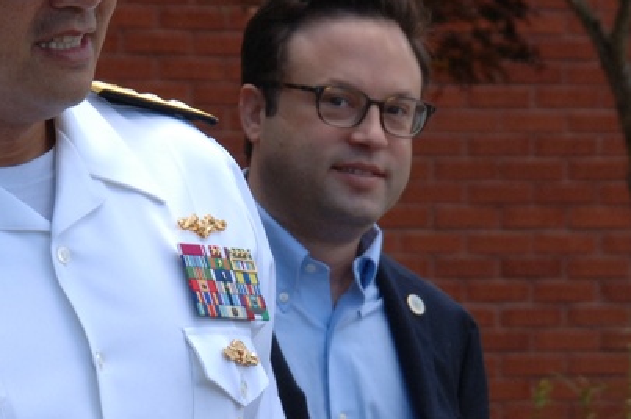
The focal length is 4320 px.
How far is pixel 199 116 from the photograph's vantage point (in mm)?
5234

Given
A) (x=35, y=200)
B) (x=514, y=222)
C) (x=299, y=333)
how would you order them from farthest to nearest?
1. (x=514, y=222)
2. (x=299, y=333)
3. (x=35, y=200)

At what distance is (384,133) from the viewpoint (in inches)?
255

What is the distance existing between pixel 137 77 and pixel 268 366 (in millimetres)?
10298

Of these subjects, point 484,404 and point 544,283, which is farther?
point 544,283

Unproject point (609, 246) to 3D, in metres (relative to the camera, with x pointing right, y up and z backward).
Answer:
(1.11, -0.14, -16.25)

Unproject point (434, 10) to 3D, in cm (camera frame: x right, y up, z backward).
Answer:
(33, 55, -1200)

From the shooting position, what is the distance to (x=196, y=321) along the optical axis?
4551 millimetres

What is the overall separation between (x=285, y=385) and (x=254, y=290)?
1331mm

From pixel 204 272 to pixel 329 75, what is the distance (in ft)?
6.26

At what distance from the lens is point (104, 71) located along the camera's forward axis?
50.2 ft

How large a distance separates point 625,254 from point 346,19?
9646 mm

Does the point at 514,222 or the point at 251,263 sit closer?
the point at 251,263

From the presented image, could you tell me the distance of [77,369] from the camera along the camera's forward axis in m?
4.24

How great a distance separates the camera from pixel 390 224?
15.8 metres

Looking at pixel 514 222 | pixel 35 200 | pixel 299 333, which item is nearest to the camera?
pixel 35 200

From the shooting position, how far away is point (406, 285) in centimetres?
665

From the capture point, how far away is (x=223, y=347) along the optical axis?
15.0ft

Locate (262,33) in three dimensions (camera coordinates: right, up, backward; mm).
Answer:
(-84, 278, -6834)

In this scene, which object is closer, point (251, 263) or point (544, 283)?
point (251, 263)

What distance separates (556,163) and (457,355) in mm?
9556

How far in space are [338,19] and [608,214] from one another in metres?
9.62

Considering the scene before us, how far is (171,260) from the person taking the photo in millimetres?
4619
